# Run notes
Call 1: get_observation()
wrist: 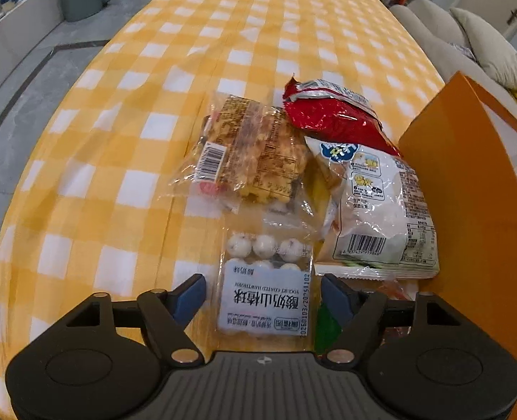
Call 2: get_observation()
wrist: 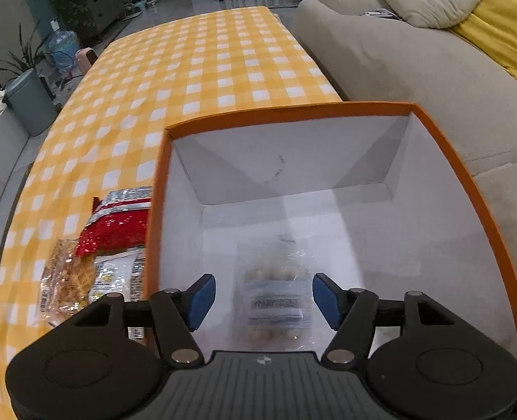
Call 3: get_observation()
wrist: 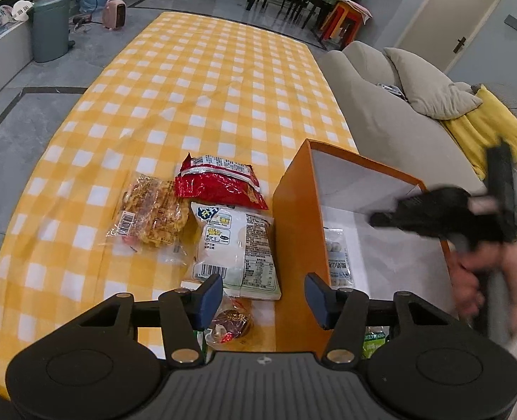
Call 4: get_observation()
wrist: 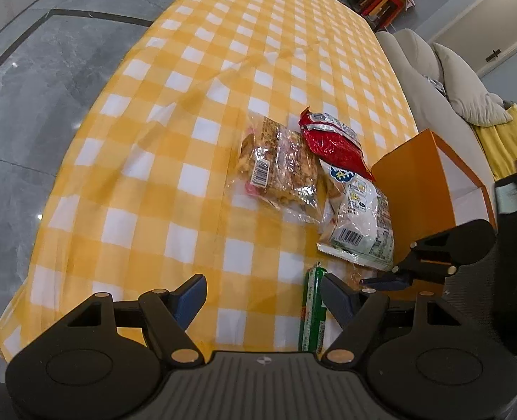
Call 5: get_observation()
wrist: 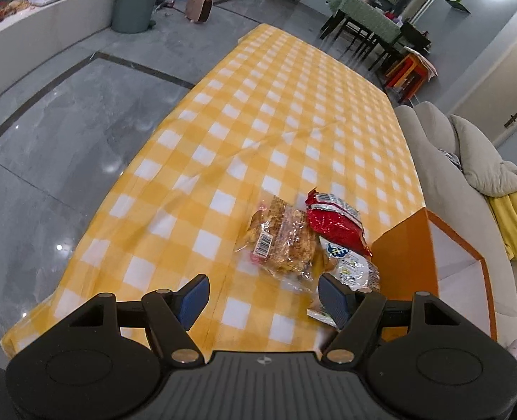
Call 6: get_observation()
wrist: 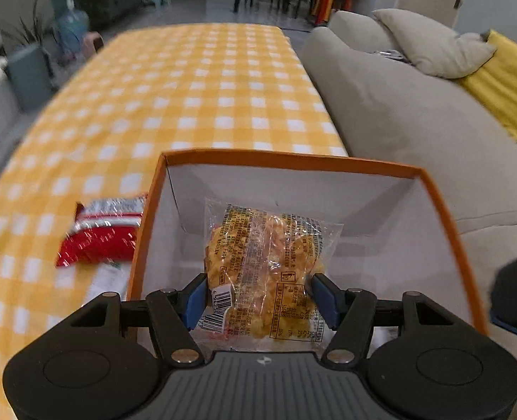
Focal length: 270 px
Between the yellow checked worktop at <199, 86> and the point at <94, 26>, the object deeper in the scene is the point at <94, 26>.
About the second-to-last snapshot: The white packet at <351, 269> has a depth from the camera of 29.0 cm.
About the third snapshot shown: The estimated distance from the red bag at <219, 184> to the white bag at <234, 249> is 9.1 cm.
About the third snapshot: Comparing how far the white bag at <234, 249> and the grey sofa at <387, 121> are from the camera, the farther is the grey sofa.
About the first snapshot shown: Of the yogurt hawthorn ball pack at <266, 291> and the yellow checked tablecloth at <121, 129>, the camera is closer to the yogurt hawthorn ball pack.
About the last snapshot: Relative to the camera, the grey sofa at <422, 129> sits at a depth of 47.5 cm.
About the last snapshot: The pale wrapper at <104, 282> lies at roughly 21.7 cm from the camera.
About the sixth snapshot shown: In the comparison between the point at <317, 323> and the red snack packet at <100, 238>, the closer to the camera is the point at <317, 323>.
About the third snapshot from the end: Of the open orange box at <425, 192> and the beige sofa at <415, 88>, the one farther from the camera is the beige sofa.
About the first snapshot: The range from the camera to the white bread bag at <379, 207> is 16.1 cm.
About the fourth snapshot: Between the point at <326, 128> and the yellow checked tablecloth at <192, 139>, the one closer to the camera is the yellow checked tablecloth at <192, 139>.
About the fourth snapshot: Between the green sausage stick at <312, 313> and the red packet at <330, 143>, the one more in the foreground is the green sausage stick.
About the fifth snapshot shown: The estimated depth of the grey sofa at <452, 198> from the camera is 73.2 cm.
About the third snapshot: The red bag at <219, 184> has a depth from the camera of 32.5 cm.
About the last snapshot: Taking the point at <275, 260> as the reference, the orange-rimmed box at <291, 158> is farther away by 4.2 cm.
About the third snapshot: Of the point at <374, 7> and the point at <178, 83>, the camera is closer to the point at <178, 83>.
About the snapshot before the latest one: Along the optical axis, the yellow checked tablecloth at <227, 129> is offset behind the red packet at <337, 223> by 6.2 cm.
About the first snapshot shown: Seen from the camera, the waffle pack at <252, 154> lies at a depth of 17.7 cm.
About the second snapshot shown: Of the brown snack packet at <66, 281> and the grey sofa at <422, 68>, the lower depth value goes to the brown snack packet.
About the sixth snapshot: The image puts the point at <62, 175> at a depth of 30.0 cm.
